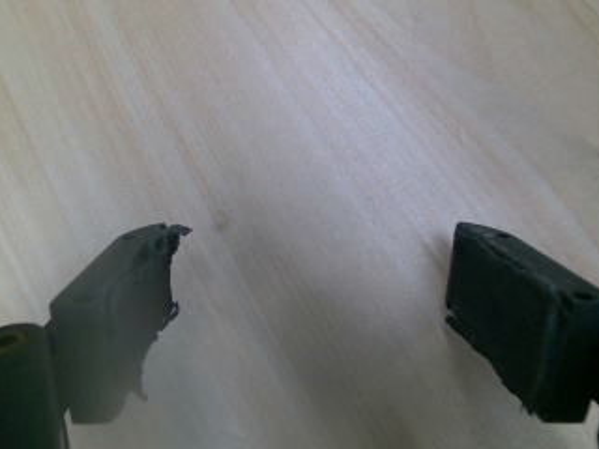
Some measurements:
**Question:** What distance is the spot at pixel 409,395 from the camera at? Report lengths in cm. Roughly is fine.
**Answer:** 11 centimeters

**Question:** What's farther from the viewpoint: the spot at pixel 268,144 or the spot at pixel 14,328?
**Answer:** the spot at pixel 268,144

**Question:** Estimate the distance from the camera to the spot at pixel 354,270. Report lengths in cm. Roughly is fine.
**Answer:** 11 centimeters

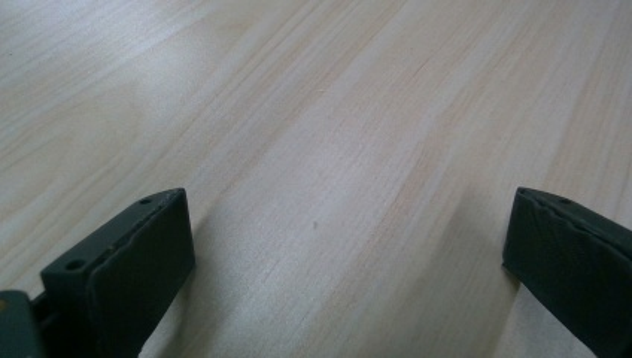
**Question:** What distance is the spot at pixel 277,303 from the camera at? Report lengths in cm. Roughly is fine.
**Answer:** 9 centimeters

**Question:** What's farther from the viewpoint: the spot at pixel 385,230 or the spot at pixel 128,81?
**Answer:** the spot at pixel 128,81

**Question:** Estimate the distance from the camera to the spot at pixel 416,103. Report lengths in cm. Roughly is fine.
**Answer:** 12 centimeters

